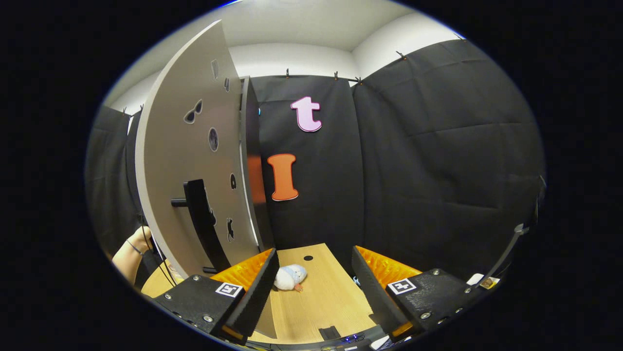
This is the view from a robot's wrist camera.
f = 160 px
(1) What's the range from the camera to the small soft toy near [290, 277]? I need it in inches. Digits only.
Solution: 21.8
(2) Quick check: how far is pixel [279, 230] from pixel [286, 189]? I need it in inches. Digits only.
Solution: 13.1
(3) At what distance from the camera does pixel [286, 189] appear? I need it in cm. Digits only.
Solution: 101.8
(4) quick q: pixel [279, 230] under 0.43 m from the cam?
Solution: no
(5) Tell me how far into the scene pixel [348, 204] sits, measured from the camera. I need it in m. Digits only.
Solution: 1.087
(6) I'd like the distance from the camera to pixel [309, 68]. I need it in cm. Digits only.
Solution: 101.5
